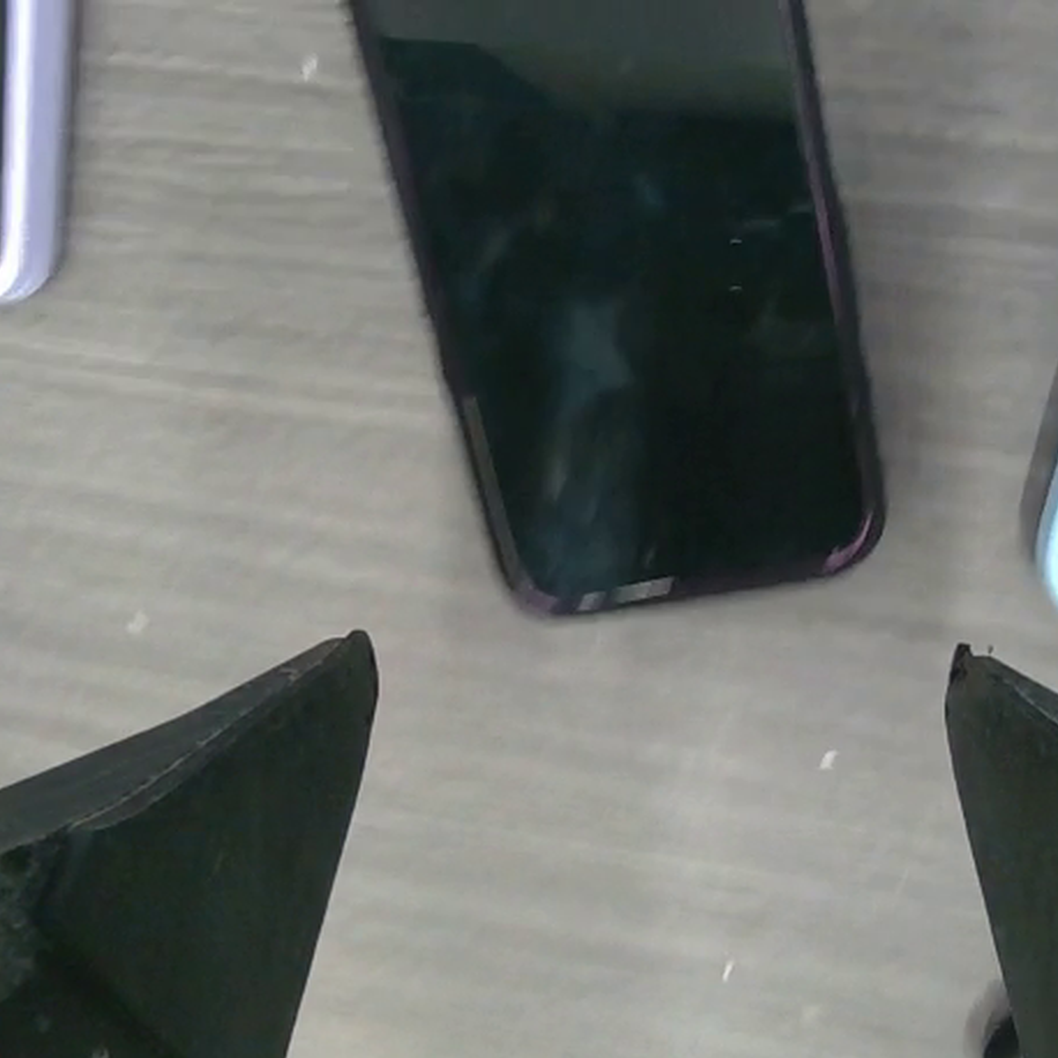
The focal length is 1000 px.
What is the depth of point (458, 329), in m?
0.184
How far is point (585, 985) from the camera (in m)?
0.232
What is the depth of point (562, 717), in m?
0.214
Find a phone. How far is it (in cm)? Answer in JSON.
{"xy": [604, 128], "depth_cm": 17.2}
